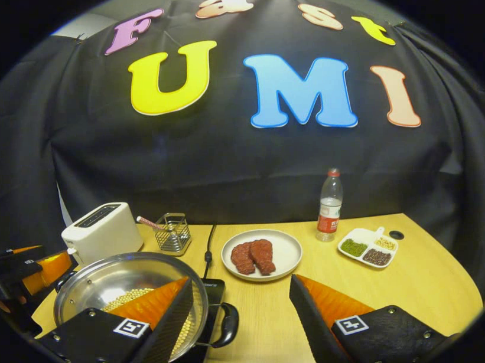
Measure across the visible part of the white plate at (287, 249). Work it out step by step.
True size: about 20.1 cm
Opposite edges: (221, 255), (301, 255)
Size in pixels = 301 - 221 = 80 px
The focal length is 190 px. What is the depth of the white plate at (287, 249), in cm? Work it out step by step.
Distance from the camera = focal length * true size / size in pixels = 190 * 20.1 / 80 = 47.7 cm
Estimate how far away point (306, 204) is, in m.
0.603
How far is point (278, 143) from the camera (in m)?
0.540
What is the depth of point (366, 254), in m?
0.387
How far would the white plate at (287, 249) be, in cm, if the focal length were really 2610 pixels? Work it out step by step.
Distance from the camera = focal length * true size / size in pixels = 2610 * 20.1 / 80 = 655.8 cm
